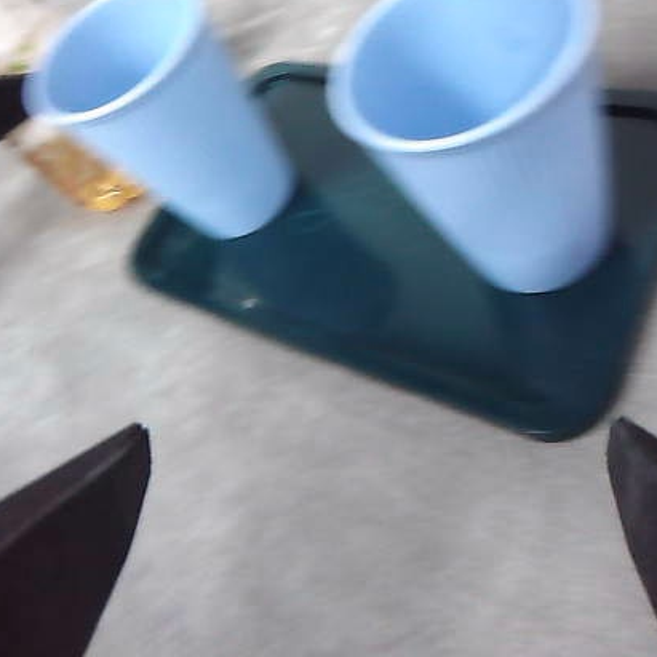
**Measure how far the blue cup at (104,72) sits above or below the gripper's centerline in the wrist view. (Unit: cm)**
In the wrist camera image, the vertical offset of the blue cup at (104,72) from the gripper's pointing line is 3.6 cm up.

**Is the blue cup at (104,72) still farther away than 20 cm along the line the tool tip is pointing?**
yes

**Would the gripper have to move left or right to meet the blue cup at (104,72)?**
The lateral correction needed for the blue cup at (104,72) is to the left.

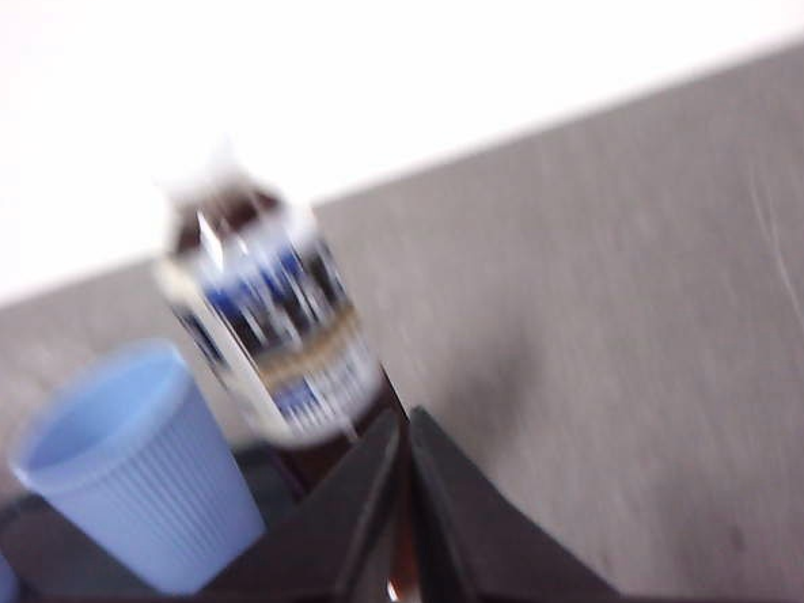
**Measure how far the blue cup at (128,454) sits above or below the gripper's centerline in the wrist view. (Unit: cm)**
In the wrist camera image, the vertical offset of the blue cup at (128,454) from the gripper's pointing line is 8.5 cm down.

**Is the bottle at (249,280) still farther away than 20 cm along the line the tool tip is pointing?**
no

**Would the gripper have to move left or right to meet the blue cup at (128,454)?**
The lateral correction needed for the blue cup at (128,454) is to the left.

